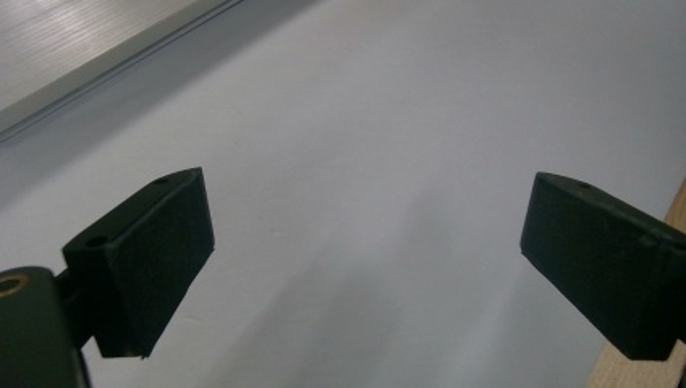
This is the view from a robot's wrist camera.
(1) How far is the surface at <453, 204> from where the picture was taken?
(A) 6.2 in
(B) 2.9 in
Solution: A
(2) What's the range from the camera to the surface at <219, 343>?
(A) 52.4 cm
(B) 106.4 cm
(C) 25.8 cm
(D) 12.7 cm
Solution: D
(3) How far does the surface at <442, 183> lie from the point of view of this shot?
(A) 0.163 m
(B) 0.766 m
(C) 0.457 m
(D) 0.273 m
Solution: A
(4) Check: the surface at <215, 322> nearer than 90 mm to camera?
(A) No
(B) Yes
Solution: A
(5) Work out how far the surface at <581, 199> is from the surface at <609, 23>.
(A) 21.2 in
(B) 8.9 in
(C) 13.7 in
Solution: B
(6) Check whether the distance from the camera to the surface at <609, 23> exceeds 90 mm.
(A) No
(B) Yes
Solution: B
